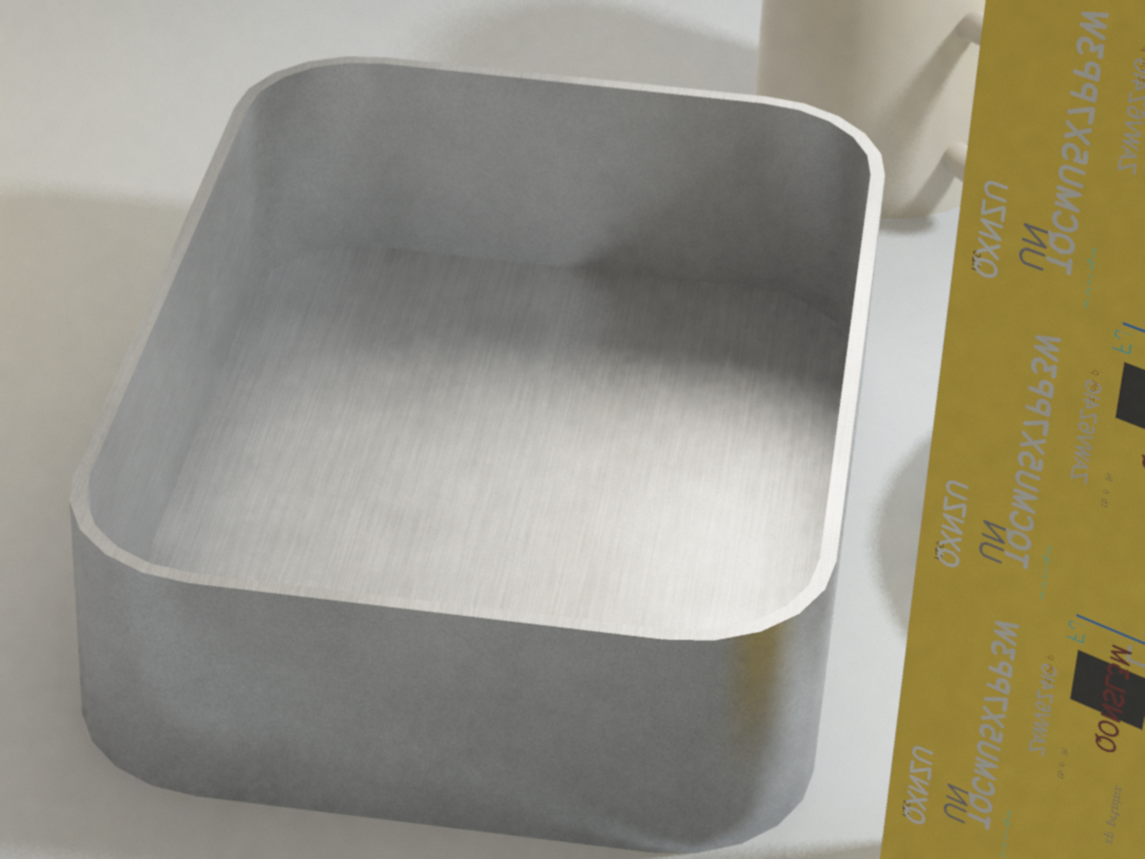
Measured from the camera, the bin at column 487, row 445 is 1009 millimetres away.
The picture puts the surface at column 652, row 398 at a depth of 1032 millimetres.
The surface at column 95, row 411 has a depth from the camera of 1020 millimetres.
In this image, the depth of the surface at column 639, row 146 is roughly 1059 millimetres.
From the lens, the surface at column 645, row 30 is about 1222 millimetres away.
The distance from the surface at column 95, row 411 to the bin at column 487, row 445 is 118 millimetres.
